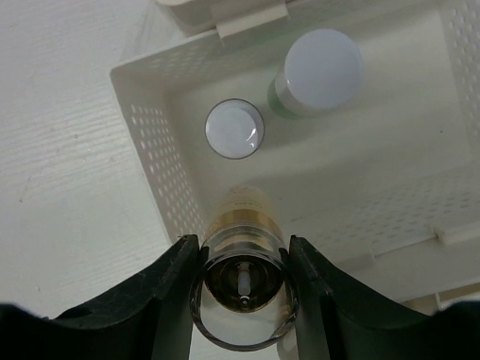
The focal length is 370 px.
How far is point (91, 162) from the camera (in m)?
0.26
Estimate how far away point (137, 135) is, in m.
0.17
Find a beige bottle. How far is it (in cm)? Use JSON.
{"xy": [245, 227], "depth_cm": 13.8}
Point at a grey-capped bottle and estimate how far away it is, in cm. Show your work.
Position in the image: (234, 128)
Opposite edges: (234, 99), (234, 159)
Apparent size = 159 - 99 = 60 px
Physical size ≈ 2.5 cm
Depth = focal length · physical size / apparent size = 370 · 2.5 / 60 = 15.4 cm
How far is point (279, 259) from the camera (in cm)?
12.2
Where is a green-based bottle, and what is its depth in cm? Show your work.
Position in the image: (320, 69)
Opposite edges: (285, 57), (355, 92)
Apparent size = √((355 - 285)² + (92 - 57)²) = 78 px
Physical size ≈ 3.0 cm
Depth = focal length · physical size / apparent size = 370 · 3.0 / 78 = 14.2 cm
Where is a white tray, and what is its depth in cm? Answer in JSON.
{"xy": [147, 146], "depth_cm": 18.0}
